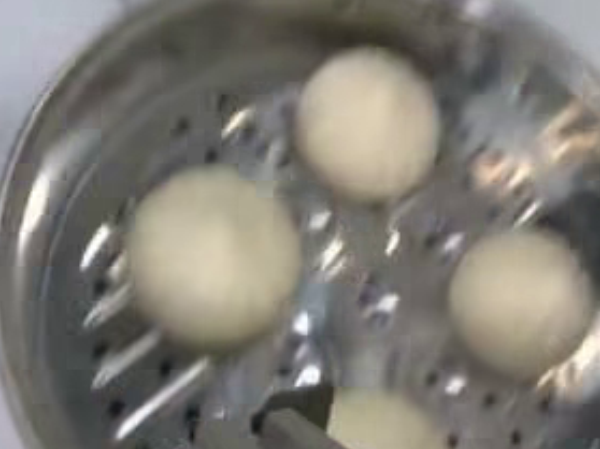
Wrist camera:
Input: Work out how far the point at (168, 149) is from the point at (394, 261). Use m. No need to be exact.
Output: around 0.12 m
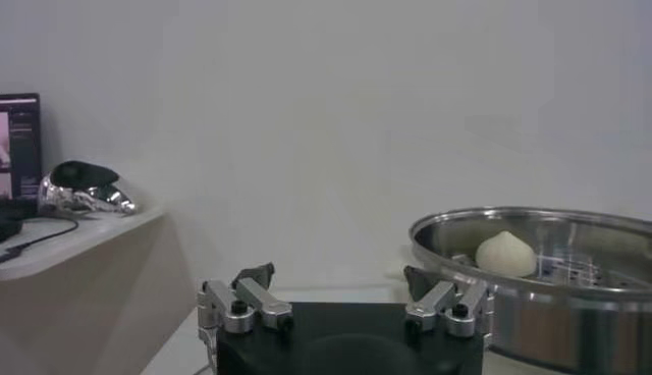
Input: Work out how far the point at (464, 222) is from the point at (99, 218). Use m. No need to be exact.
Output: around 0.66 m
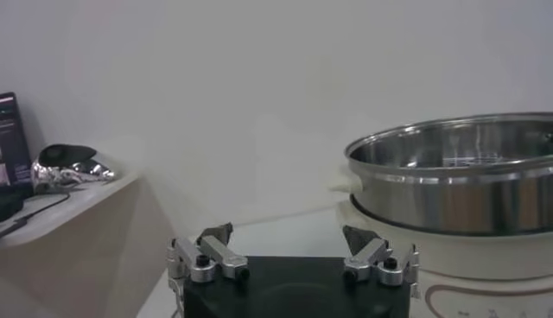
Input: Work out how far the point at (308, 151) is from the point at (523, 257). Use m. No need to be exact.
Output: around 0.50 m
